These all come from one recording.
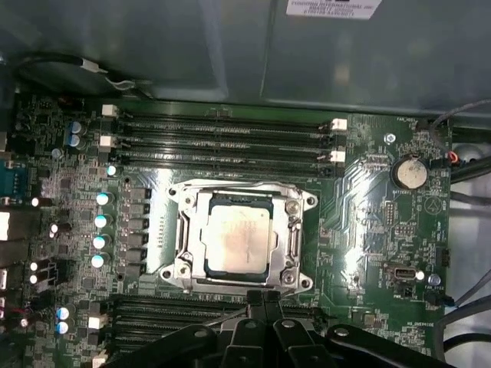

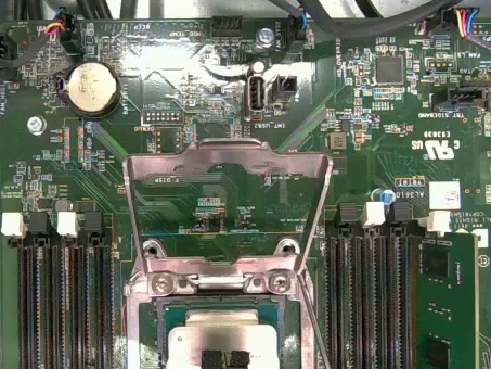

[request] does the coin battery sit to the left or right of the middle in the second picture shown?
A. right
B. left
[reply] B. left
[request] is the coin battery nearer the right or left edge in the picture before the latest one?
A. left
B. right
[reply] B. right
